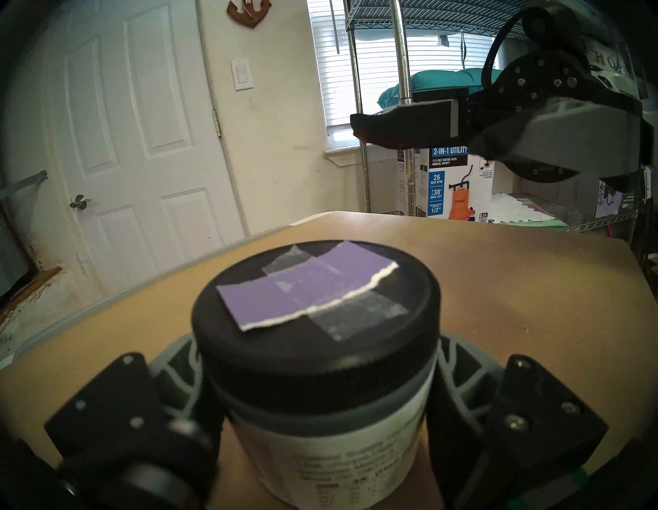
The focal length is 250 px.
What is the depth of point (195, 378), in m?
0.070
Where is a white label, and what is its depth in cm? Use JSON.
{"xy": [350, 470], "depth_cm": 6.0}
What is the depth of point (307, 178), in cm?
103.2
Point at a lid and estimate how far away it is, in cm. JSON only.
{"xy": [289, 367], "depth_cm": 4.7}
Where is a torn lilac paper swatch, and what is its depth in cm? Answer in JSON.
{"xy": [320, 282], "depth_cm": 7.3}
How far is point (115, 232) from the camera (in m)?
1.044
